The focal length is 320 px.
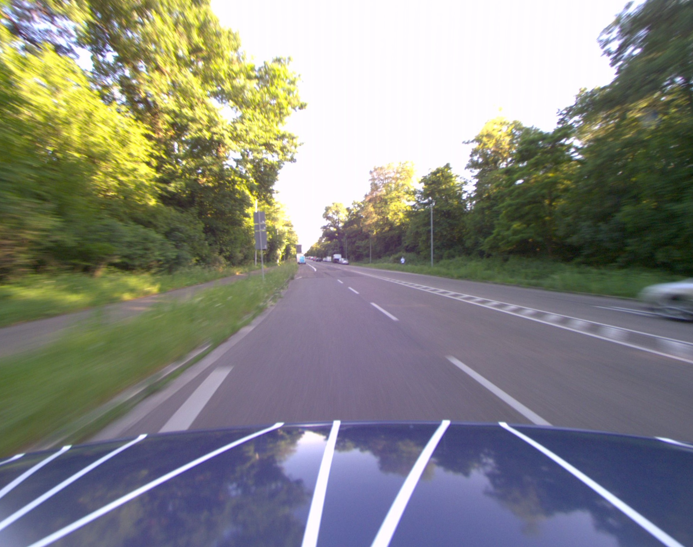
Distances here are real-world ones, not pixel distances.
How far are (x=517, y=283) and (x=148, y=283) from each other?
18.9 metres

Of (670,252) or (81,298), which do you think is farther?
(670,252)

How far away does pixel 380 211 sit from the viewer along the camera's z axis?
73.7 m

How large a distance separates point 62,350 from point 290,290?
12101mm

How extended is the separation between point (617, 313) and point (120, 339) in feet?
39.8

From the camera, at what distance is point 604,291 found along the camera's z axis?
46.5ft

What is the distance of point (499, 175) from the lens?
117ft

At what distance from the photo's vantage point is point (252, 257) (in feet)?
121

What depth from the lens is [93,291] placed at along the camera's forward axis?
10368mm

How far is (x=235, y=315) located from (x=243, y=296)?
127 cm

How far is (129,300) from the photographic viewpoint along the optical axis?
1075 cm

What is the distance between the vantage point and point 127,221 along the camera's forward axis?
15.6 metres

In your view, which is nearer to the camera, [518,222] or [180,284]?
[180,284]

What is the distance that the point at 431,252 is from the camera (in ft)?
157

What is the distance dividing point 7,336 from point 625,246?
28.7m

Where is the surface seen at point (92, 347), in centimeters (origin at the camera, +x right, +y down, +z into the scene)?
(-359, 104, 450)

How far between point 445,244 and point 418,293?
42258 millimetres

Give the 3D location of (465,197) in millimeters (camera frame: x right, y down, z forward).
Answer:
(17650, -11354, 48466)

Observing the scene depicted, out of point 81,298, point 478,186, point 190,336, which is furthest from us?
point 478,186

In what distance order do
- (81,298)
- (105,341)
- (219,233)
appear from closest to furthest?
(105,341)
(81,298)
(219,233)

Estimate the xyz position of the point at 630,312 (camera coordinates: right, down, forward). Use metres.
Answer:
(8.34, 1.14, 9.82)

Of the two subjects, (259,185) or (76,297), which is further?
(259,185)

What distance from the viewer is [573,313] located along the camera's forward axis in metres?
9.26
